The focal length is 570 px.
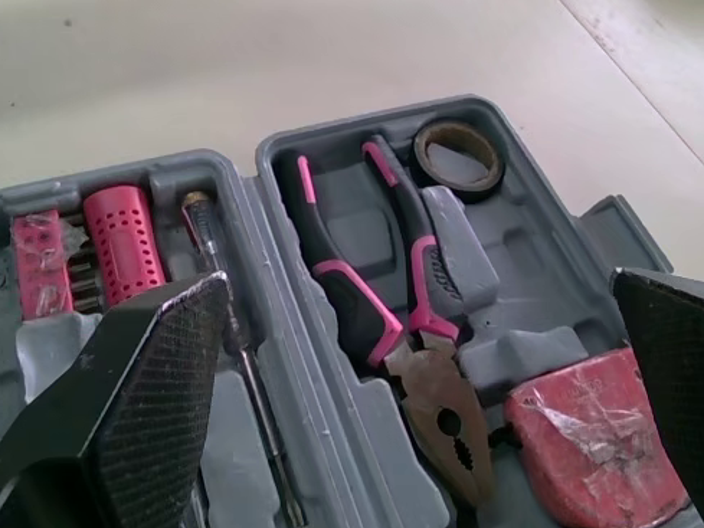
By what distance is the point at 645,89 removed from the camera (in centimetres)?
31.1

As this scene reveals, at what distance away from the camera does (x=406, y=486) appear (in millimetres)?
181

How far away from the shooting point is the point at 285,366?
19.3 centimetres

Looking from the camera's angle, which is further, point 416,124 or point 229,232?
point 416,124

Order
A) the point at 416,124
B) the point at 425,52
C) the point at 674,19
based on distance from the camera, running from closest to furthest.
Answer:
the point at 416,124 < the point at 425,52 < the point at 674,19

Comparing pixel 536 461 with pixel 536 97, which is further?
pixel 536 97

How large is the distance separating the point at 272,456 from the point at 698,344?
5.63 inches

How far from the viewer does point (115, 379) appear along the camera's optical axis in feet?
0.215

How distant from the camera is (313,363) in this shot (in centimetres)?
19.7

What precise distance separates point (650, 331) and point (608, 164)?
216mm

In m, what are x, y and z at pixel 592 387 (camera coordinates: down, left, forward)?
(0.045, -0.086, 0.200)

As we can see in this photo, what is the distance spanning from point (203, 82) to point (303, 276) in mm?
127

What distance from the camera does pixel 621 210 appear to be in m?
0.224

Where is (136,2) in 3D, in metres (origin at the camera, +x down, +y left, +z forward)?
(-0.142, 0.117, 0.303)

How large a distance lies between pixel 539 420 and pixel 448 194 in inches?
3.99

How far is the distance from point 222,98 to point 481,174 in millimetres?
130

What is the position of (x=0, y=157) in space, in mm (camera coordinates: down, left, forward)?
(-46, 153, 247)

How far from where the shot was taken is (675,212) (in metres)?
0.267

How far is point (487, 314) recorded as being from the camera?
0.220m

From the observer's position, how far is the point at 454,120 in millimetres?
265

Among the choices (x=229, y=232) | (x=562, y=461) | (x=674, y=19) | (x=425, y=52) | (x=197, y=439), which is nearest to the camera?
(x=197, y=439)

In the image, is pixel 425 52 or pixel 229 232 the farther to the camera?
pixel 425 52

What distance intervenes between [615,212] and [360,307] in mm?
114
